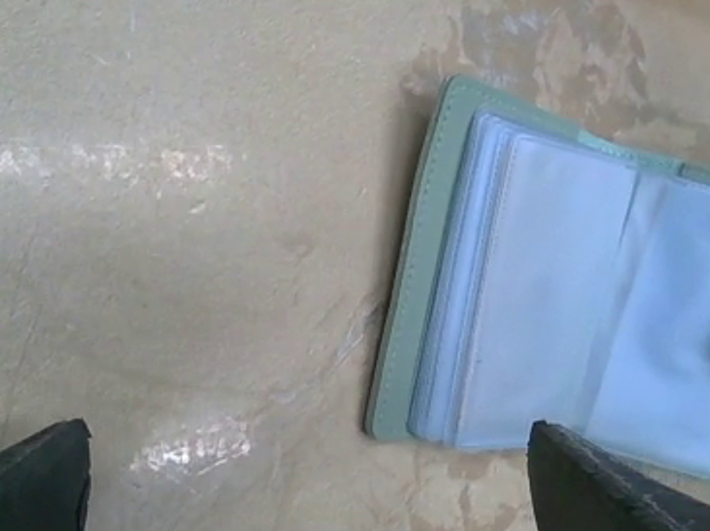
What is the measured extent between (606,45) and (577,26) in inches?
0.71

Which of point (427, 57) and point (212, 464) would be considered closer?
point (212, 464)

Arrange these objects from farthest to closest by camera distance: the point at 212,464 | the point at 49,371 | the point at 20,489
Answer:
1. the point at 212,464
2. the point at 49,371
3. the point at 20,489

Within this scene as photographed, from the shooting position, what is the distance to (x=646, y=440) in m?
0.252

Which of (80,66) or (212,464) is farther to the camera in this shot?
(212,464)

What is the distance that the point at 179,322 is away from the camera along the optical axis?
0.178 metres

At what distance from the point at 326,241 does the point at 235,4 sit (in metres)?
0.063

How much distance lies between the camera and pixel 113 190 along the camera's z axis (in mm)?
168

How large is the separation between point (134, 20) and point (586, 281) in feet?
0.494

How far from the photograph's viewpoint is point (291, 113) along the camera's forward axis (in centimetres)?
19.6

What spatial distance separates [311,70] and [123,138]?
5.5cm

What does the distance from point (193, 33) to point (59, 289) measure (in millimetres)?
67

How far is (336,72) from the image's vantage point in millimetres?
205

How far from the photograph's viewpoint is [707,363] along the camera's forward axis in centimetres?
24.5

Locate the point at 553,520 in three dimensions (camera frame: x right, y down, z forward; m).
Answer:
(0.034, 0.044, 0.128)

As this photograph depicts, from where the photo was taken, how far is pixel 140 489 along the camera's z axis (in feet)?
0.564

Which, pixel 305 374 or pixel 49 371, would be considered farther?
pixel 305 374

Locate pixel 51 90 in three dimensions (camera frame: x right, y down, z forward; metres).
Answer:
(-0.063, -0.037, 0.159)

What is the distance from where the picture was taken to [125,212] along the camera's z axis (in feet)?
0.555

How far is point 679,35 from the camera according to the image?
0.312 m

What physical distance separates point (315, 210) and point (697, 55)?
0.208 metres

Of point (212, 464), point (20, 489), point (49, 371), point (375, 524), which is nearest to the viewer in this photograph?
point (20, 489)

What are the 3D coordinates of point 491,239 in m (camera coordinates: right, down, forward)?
(0.039, -0.007, 0.217)
